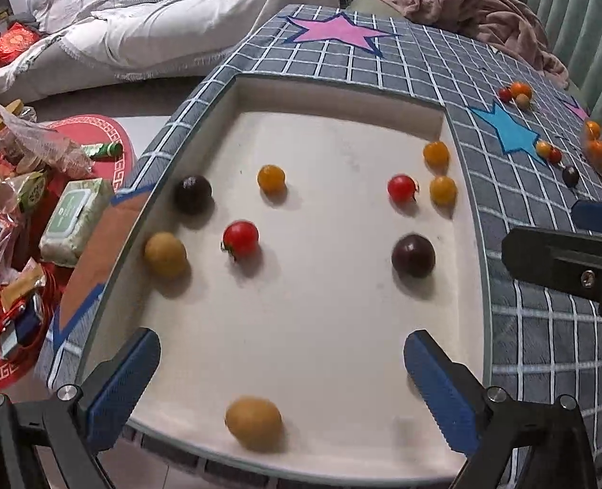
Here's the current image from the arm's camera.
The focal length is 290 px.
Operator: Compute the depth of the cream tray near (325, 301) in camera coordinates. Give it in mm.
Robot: Close to 170mm.
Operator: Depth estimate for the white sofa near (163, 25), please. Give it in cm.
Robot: It's 81.6cm away.
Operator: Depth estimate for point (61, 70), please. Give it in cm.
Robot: Looks like 96.6cm.
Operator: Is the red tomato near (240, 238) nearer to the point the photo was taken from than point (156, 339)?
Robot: no
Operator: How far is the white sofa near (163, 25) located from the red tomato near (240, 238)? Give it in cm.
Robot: That's roughly 117.6cm.
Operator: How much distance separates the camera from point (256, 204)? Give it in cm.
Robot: The camera is 20.4cm from point (256, 204).
